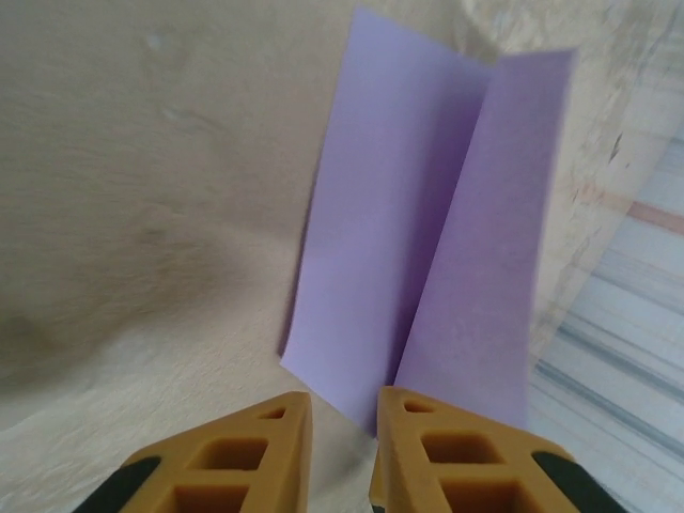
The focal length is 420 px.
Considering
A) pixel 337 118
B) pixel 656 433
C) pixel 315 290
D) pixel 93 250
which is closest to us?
pixel 93 250

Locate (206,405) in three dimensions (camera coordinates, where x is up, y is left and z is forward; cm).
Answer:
(-4.3, 3.7, 11.8)

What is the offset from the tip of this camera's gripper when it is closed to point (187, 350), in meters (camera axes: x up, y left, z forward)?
(0.010, 0.038, 0.009)

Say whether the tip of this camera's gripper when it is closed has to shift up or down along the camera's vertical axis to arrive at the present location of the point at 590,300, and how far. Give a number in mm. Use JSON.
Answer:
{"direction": "down", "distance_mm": 41}

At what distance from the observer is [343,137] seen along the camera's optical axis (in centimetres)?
10.8

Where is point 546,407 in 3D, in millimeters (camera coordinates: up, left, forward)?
(-253, -344, 679)

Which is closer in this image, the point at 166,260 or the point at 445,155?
the point at 166,260

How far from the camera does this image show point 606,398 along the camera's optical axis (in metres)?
0.64

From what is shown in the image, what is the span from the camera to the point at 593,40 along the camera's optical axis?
0.668 ft

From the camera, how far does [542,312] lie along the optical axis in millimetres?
466

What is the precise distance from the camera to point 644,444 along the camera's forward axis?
0.61 meters

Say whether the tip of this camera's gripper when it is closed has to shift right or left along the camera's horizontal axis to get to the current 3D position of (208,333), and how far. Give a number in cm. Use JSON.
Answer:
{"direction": "left", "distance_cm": 3.4}

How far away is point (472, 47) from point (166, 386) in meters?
0.13

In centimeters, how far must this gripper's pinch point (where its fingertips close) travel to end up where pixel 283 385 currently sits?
5.4

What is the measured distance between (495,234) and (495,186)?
0.049 ft

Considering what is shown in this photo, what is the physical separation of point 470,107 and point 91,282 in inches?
5.08

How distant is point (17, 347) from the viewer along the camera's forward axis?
73mm

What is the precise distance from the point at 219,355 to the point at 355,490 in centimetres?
19.6

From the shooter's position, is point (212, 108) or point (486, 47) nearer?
point (212, 108)

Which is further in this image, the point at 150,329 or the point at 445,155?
the point at 445,155

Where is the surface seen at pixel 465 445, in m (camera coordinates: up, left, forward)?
(-0.033, -0.022, 0.072)

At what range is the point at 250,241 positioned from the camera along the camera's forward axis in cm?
10.1

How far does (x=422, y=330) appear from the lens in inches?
6.35

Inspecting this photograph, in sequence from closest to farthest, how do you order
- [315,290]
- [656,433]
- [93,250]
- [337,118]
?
[93,250] < [337,118] < [315,290] < [656,433]

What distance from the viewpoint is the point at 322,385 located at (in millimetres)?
161

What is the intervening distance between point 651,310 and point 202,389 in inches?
28.18

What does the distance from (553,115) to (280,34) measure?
7.6cm
